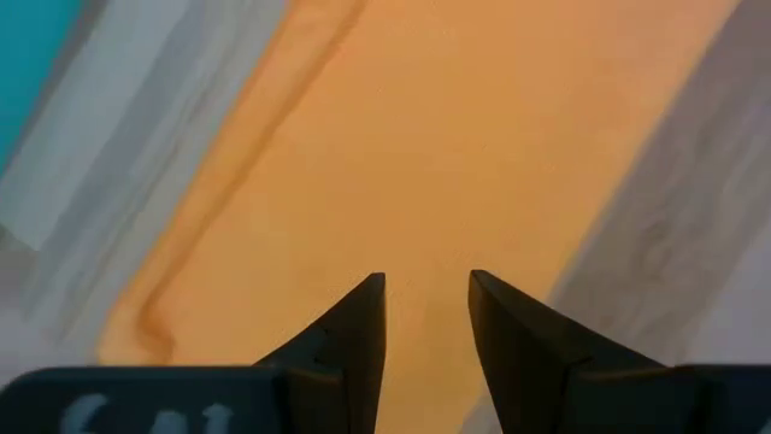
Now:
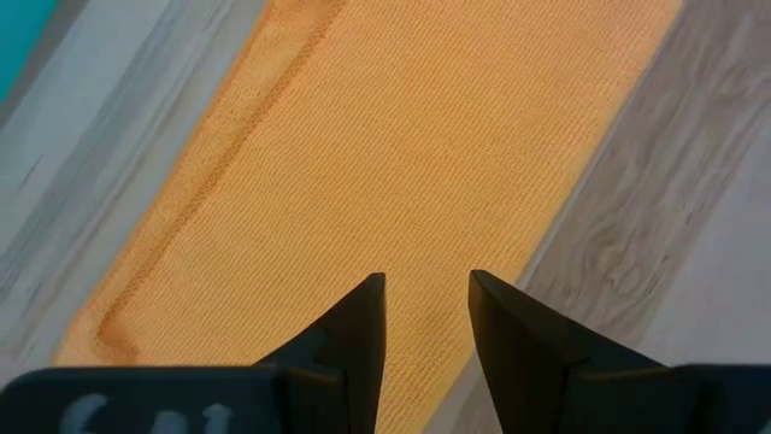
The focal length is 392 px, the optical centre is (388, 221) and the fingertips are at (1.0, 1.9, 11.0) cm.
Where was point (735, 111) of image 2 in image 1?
out of view
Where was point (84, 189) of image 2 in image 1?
[120, 178]
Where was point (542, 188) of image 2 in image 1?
[588, 183]
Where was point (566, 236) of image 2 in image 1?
[613, 232]
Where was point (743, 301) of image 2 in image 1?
out of view
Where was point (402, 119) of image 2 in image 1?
[442, 109]
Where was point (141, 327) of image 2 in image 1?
[179, 316]
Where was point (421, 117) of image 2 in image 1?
[460, 108]
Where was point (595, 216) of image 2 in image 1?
[644, 212]
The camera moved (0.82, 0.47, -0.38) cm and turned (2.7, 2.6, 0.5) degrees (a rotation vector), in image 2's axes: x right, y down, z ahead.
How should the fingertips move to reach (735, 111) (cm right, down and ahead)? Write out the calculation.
In image 1: out of view, so can't triangulate
Depth by eye ≈ 16.1 cm
Right of the camera ≈ 14.5 cm
Down from the camera ≈ -4.6 cm
Offset = (right, down, depth) − fingertips = (14.5, -4.6, 16.1) − (1.0, 1.9, 11.0) = (13.5, -6.5, 5.1) cm
Is that point where the fingertips would close? no
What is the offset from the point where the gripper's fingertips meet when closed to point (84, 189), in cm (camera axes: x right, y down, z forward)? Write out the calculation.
In image 1: (120, 178)
Lens distortion: small, but the shift is too small to rely on once the turn is undone
Depth by eye ≈ 19.0 cm
Right of the camera ≈ -15.0 cm
Down from the camera ≈ -1.6 cm
Offset = (right, down, depth) − fingertips = (-15.0, -1.6, 19.0) − (1.0, 1.9, 11.0) = (-16.0, -3.5, 8.0) cm
Is that point where the fingertips would close? no
